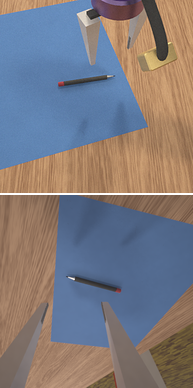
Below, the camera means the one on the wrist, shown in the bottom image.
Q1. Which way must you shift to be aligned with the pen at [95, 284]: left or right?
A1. Right

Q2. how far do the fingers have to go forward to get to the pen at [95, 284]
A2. 0.090 m

